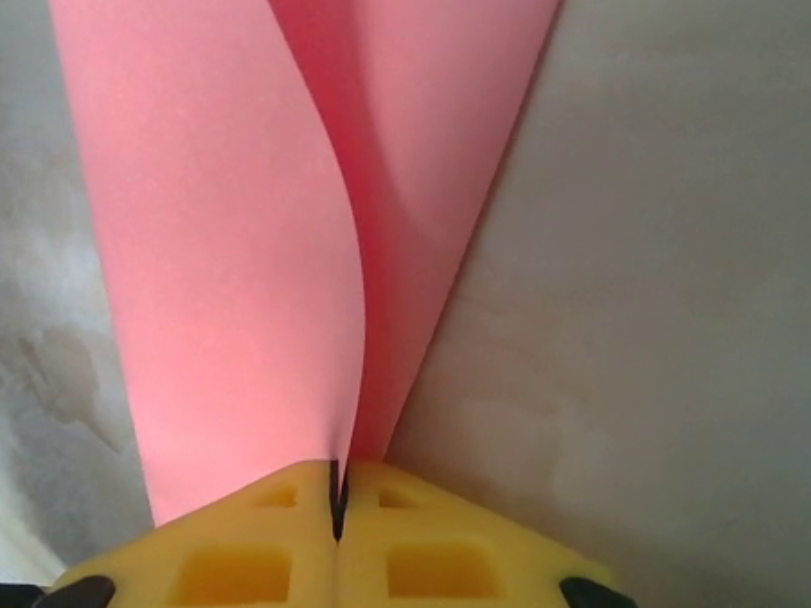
> fingertips—the paper @ (297, 80) distance? [metres] A rough figure will do.
0.05 m
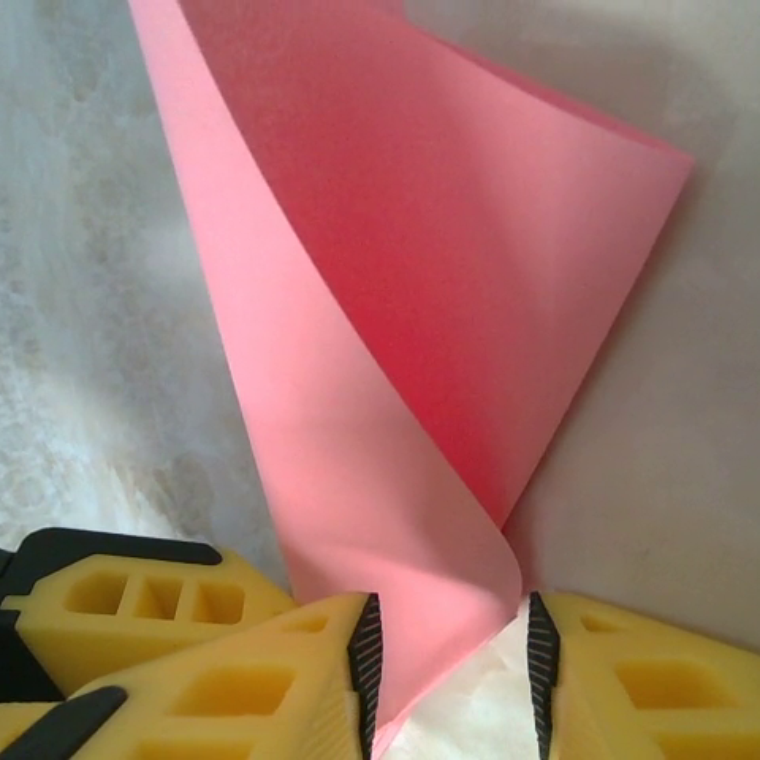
> fingertips—the pink-red paper @ (426, 230) distance? [metres] A rough figure will do.
0.06 m
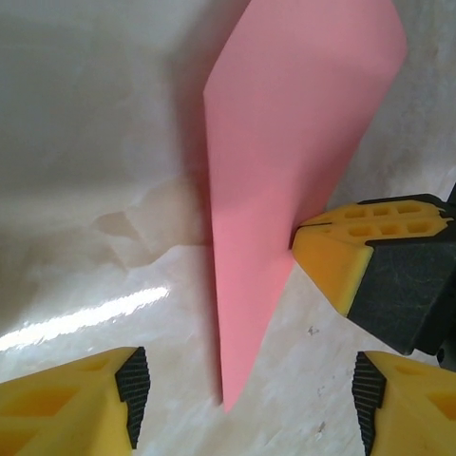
> fingertips—the pink paper @ (306, 68) distance? [metres] A rough figure will do.
0.12 m
